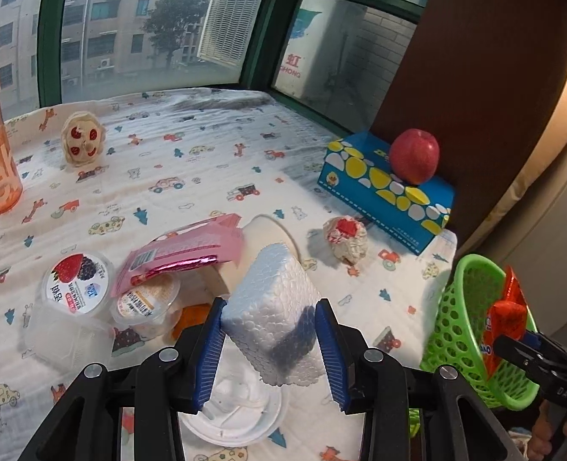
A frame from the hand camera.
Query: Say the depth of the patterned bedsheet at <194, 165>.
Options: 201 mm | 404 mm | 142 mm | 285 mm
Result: 404 mm
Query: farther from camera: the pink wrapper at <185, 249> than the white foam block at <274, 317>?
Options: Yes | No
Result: Yes
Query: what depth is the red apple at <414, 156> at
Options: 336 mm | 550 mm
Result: 336 mm
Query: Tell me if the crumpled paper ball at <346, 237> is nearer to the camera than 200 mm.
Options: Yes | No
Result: No
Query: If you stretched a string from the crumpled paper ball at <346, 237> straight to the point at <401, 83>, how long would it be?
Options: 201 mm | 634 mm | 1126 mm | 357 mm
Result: 357 mm
